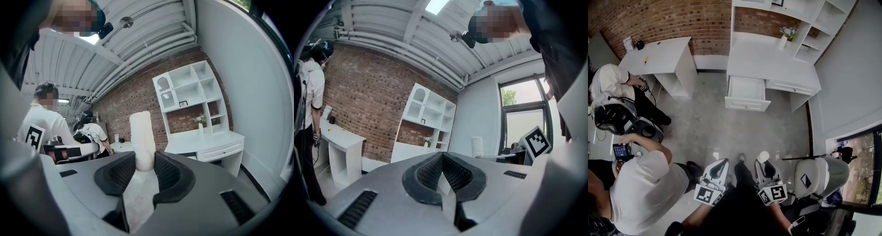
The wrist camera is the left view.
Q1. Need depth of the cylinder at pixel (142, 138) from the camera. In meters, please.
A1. 0.103 m

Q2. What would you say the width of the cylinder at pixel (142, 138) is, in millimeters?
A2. 36 mm

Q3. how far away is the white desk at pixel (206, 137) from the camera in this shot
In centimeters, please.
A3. 77.8 cm

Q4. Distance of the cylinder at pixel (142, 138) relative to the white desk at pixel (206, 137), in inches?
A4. 45.0 in

